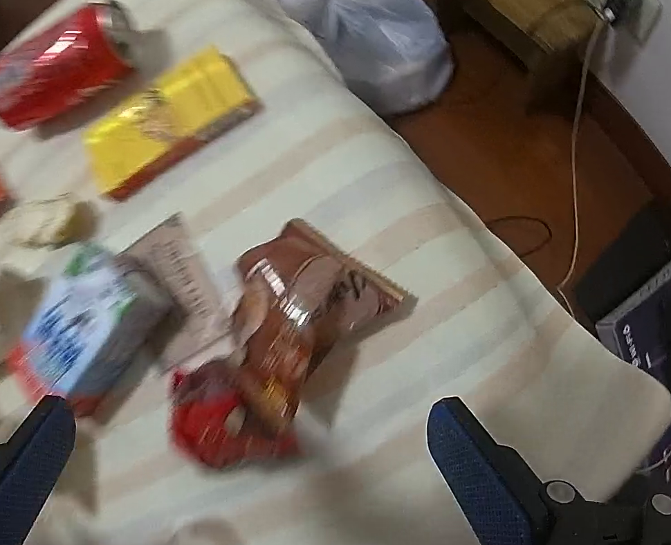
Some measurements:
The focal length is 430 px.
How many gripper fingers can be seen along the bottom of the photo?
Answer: There are two gripper fingers.
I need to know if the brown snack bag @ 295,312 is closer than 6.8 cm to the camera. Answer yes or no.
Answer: No.
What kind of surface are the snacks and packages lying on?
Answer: A pale striped cloth
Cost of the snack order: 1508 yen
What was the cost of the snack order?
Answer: The snack order cost 1508 yen.
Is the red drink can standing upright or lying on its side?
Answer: Lying on its side
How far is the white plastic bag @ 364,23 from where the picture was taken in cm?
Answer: Close to 62.3 cm.
